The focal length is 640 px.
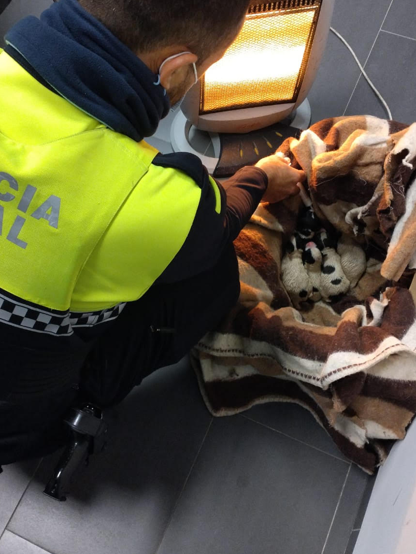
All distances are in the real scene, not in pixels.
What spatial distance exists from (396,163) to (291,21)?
14.4 inches

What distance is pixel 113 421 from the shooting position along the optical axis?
4.74 feet

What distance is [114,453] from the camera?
4.66 feet

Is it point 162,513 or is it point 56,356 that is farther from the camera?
point 162,513

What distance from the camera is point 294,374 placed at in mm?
1368

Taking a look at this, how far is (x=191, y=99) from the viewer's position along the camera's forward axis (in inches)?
57.3

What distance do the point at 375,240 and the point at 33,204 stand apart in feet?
2.95

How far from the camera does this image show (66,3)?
79 cm

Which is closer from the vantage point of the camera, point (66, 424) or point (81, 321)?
point (81, 321)

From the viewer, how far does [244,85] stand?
145cm

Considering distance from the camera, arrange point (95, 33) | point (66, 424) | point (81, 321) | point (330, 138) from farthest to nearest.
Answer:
point (330, 138)
point (66, 424)
point (81, 321)
point (95, 33)

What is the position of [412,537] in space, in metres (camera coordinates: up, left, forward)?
(-0.39, -0.30, 0.98)

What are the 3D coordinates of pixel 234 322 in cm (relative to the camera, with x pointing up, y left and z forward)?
(-10, -6, 140)

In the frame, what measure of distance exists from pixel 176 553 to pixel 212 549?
0.08 meters

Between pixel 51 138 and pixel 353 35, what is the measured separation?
144cm

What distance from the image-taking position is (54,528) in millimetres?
1351

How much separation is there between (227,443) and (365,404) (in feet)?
1.04

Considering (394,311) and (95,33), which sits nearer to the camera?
(95,33)

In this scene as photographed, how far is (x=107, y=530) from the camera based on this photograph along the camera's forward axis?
53.2 inches

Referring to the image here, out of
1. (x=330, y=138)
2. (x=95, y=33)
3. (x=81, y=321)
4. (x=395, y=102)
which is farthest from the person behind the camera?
(x=395, y=102)

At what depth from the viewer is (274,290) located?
4.73 feet

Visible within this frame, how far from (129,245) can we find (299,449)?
0.80 metres

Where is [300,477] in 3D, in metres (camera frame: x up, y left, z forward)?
(-0.43, -0.20, 1.40)
